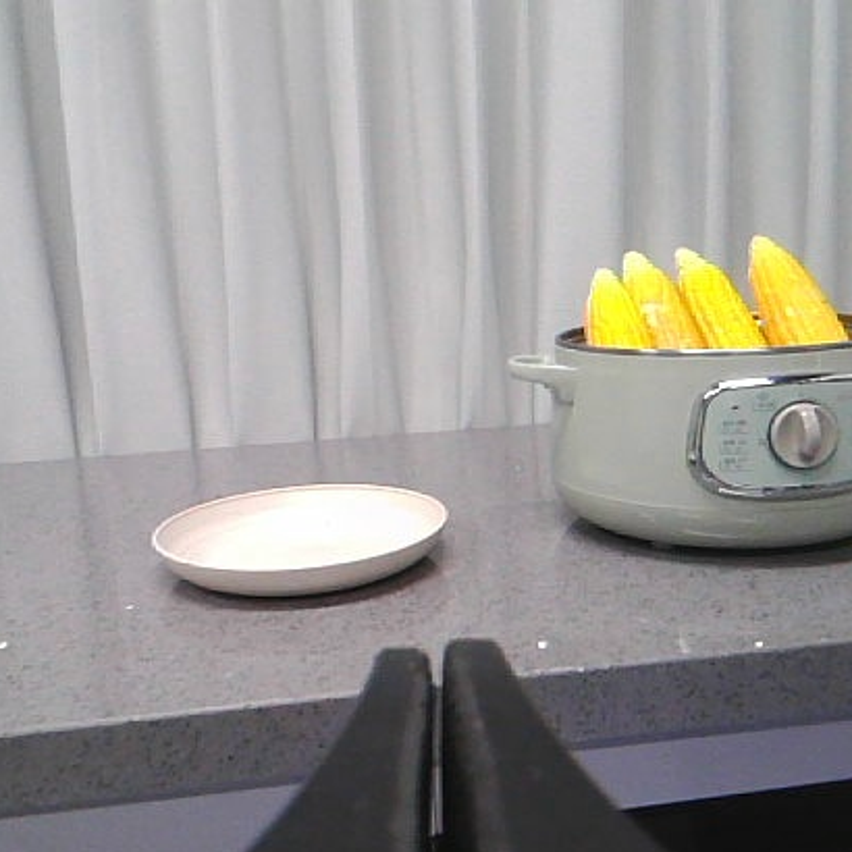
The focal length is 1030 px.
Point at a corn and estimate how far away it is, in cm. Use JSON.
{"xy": [705, 304], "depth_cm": 78.1}
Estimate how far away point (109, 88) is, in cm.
100.8
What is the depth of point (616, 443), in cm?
65.3
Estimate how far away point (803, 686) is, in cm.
52.6
